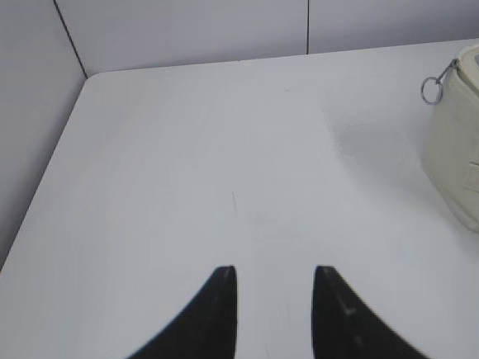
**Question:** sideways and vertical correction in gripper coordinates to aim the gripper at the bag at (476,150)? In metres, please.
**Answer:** 0.188 right, 0.029 down

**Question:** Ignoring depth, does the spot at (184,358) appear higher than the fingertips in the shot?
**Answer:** no

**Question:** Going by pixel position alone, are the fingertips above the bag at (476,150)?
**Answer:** no

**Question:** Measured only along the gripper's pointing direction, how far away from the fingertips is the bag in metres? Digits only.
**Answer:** 0.261

